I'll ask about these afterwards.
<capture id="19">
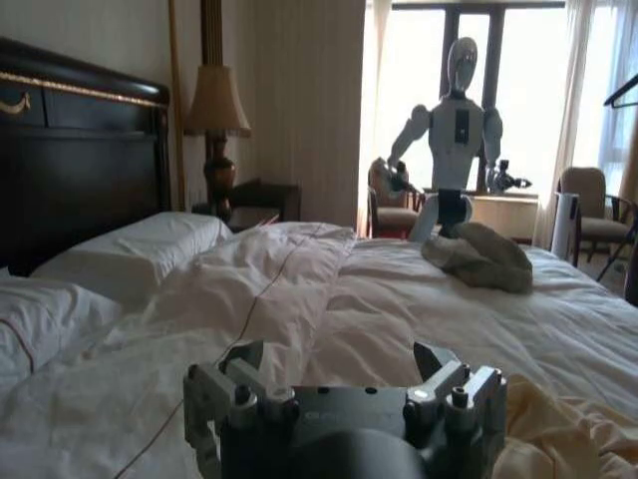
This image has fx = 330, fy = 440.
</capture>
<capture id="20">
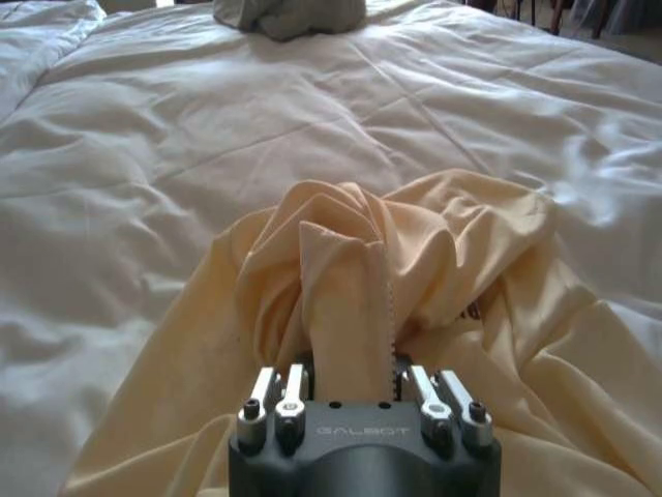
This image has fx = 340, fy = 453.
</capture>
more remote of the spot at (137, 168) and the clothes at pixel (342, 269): The spot at (137, 168)
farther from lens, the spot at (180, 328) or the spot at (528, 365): The spot at (180, 328)
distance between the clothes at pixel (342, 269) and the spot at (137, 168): 0.36m
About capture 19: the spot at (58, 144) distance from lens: 1.25m
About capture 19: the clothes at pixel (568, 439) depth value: 0.51m
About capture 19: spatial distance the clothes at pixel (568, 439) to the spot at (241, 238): 1.16m
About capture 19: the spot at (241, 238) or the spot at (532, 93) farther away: The spot at (532, 93)
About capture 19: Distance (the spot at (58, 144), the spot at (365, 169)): 2.98m
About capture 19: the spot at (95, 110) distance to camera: 1.41m
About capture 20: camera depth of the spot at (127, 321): 0.29m
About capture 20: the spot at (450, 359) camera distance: 0.20m
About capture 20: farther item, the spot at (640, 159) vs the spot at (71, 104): The spot at (71, 104)
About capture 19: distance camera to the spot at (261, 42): 3.45m
